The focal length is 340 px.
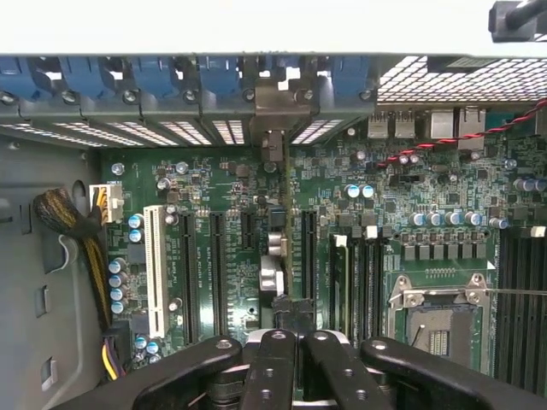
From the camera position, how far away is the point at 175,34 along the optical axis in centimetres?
7.5

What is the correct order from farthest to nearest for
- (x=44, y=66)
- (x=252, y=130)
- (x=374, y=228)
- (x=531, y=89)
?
(x=374, y=228) > (x=531, y=89) > (x=252, y=130) > (x=44, y=66)

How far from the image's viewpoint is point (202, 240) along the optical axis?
22.8 centimetres

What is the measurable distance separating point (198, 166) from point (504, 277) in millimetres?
228

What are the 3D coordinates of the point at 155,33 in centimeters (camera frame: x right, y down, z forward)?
(-2.6, -3.9, 7.4)

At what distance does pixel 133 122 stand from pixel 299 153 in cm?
12.3

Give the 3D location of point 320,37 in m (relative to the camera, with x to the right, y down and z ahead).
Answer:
(0.011, -0.039, 0.077)

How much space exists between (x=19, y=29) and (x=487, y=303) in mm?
293

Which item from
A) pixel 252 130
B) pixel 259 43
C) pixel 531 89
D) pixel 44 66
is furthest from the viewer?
pixel 531 89

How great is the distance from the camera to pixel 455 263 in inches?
9.45

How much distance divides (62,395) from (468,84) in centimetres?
26.6

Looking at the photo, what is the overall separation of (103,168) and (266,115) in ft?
0.493

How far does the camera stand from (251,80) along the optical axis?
115mm

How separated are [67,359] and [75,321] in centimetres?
2.1

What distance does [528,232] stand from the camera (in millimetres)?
223

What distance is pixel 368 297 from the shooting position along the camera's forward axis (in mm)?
236

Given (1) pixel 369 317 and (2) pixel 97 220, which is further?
(1) pixel 369 317

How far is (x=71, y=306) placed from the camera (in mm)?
194

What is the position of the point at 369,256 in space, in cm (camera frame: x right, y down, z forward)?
(6.7, 3.3, 23.3)

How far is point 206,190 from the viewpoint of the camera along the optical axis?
0.741 feet

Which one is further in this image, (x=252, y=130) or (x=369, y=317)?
(x=369, y=317)

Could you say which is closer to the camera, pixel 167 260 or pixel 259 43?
pixel 259 43

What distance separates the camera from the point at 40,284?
16.7 cm
